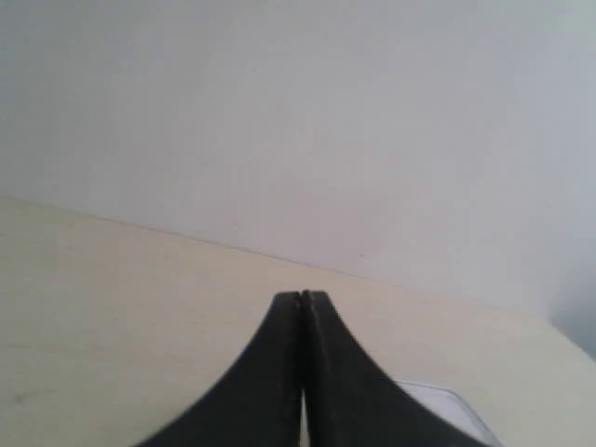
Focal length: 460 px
The spot at pixel x=586, y=286 sits 101 centimetres from the camera.
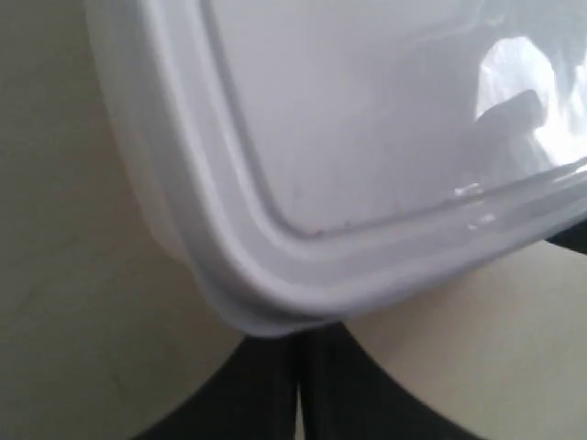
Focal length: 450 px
The spot at pixel x=410, y=396 sits 7 centimetres from the camera.
